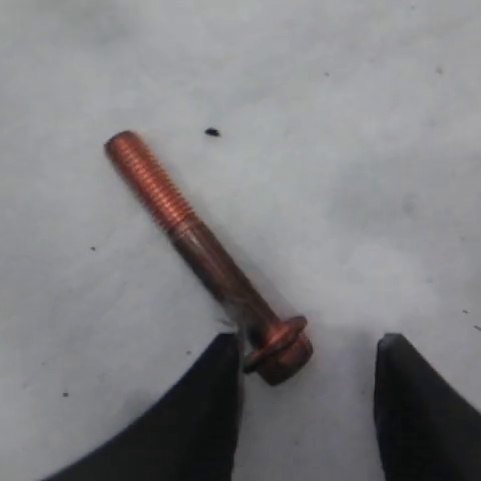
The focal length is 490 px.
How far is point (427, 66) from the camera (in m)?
0.131
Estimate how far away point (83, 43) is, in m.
0.124
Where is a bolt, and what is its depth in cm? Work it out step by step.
Location: (199, 250)
Edge pixels: (147, 145), (294, 374)
Size in the image = sqrt((294 - 147)^2 + (374 - 145)^2) = 272 px
Real size: about 7.1 cm
Distance from the camera = focal length * real size / size in the image = 490 * 7.1 / 272 = 12.8 cm
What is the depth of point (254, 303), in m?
0.124
